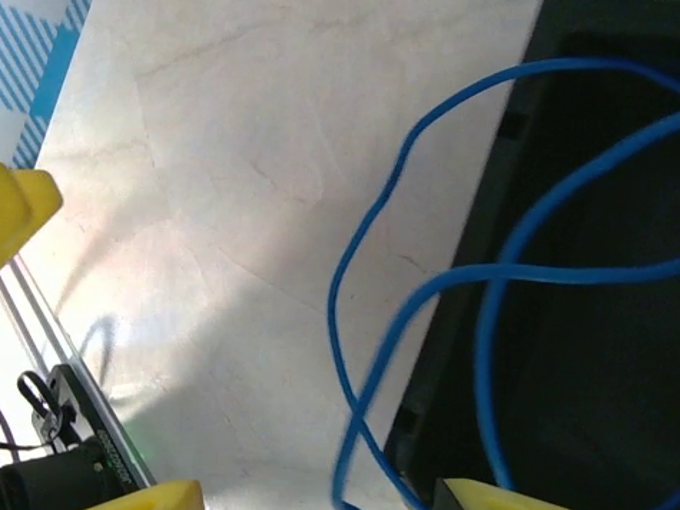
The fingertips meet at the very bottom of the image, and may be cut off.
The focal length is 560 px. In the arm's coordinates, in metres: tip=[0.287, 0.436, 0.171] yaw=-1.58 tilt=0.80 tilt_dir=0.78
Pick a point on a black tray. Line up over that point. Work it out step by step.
Black tray: at (629, 386)
Going straight down, the gripper lands at: (556, 406)
Error right in the picture ≈ 0.025 m
Error up in the picture ≈ 0.009 m
Picture right, in the arm's axes = (cos(yaw), sin(yaw)) = (cos(-1.58), sin(-1.58)) = (-0.009, -1.000)
Picture up, in the arm's axes = (-sin(yaw), cos(yaw)) = (1.000, -0.009)
Move = error right × picture right + error up × picture up = 0.025 × (-0.009, -1.000) + 0.009 × (1.000, -0.009) = (0.009, -0.025) m
Target = tip + move = (0.287, 0.436) + (0.009, -0.025) = (0.296, 0.411) m
Length of the move = √(0.009² + (-0.025)²) = 0.027 m
Lined up before moving (within 0.02 m)? 0.027 ≥ 0.02, so no
